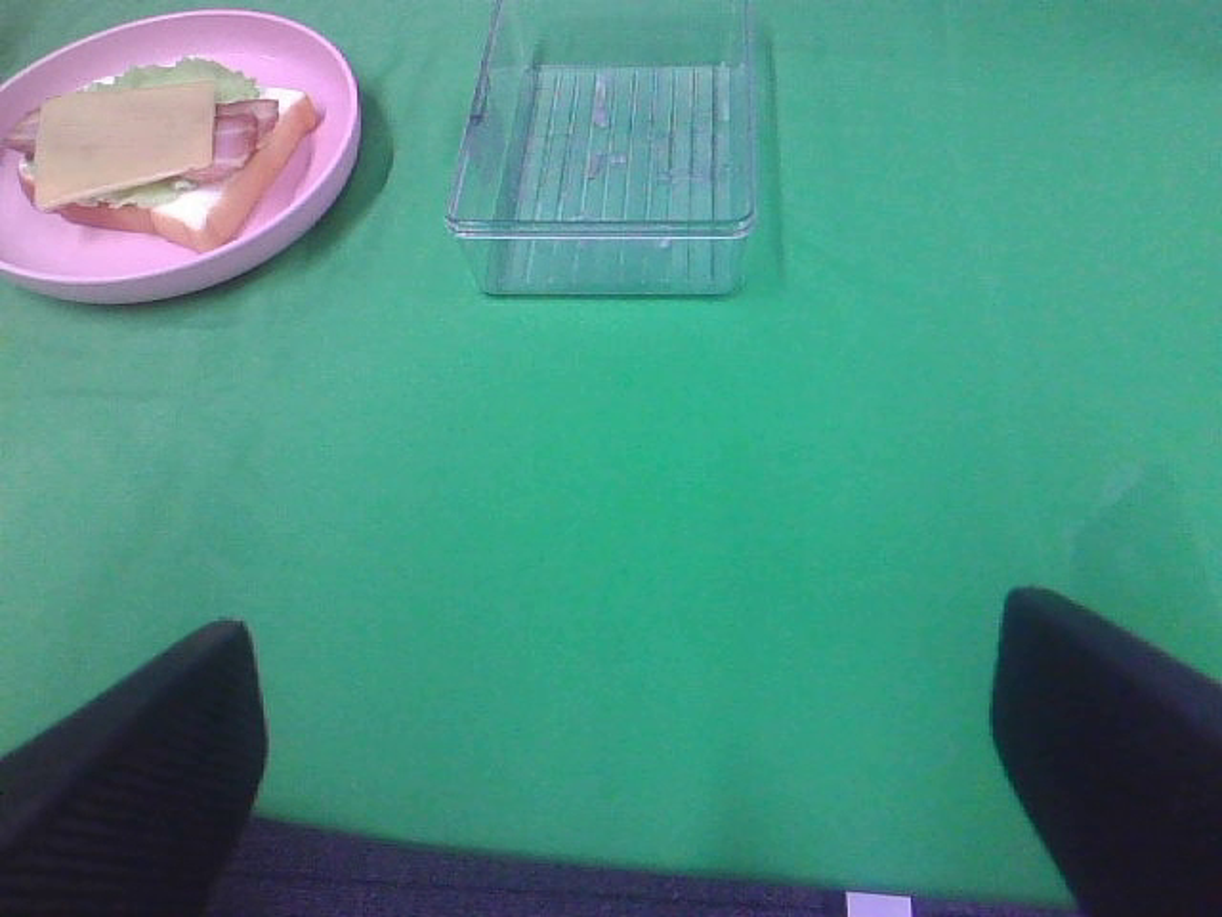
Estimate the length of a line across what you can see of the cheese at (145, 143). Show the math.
Actual span ≈ 8.9 cm
Opposite edges: (37, 153), (210, 138)
Span in the image = √((210 − 37)² + (153 − 138)²) = 174 px
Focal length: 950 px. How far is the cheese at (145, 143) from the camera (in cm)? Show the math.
Depth = focal length × actual span / span in the image = 950 × 8.9 / 174 = 48.6 cm
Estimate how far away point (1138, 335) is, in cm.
41.0
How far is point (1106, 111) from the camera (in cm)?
49.3
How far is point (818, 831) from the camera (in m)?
0.308
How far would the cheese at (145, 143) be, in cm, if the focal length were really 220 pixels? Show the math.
Depth = focal length × actual span / span in the image = 220 × 8.9 / 174 = 11.3 cm
